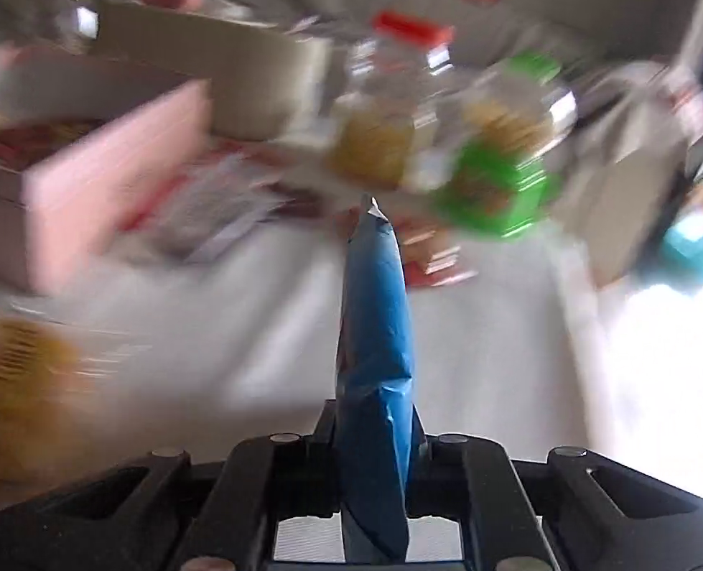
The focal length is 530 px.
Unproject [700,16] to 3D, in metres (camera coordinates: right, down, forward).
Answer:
(1.245, -0.975, 1.449)

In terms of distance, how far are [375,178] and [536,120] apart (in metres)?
0.143

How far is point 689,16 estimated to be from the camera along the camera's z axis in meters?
1.485

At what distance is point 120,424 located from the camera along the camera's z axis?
198 mm

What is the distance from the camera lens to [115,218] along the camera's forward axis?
0.988 ft

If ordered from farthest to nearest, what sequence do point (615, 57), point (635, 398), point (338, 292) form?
point (615, 57)
point (635, 398)
point (338, 292)

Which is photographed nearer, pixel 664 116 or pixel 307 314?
pixel 307 314

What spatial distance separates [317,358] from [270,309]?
0.135 feet

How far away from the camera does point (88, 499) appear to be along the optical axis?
0.070 m

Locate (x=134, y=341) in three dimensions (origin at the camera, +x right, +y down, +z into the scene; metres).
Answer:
(-0.103, 0.026, 0.239)

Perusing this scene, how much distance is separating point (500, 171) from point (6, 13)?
30.10 inches

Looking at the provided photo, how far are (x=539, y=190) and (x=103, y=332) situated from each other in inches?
14.30

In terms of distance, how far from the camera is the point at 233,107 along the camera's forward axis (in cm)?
44.8

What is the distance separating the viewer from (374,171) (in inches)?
17.72

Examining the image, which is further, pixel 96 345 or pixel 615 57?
pixel 615 57

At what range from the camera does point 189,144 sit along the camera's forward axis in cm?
38.3

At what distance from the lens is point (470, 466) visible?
8.4 cm
